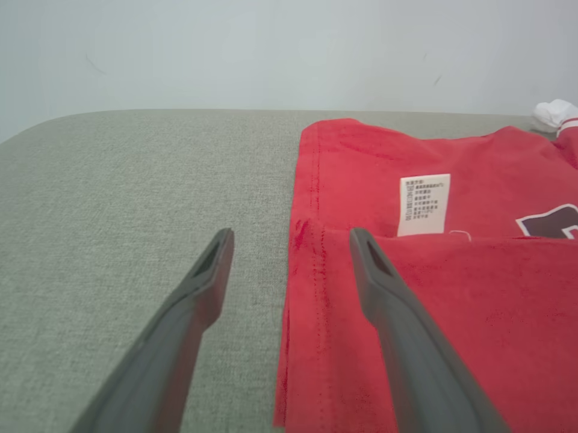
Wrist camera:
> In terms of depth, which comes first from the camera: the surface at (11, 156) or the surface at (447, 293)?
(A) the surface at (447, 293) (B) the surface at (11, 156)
(A) the surface at (447, 293)
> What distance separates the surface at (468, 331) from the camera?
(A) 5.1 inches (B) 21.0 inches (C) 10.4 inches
(A) 5.1 inches
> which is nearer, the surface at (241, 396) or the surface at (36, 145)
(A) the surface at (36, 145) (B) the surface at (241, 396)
(B) the surface at (241, 396)
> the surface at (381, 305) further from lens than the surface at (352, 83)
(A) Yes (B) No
(B) No
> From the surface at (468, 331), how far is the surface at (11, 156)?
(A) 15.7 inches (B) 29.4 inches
(A) 15.7 inches
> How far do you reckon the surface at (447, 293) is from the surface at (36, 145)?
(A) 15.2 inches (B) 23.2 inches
(A) 15.2 inches
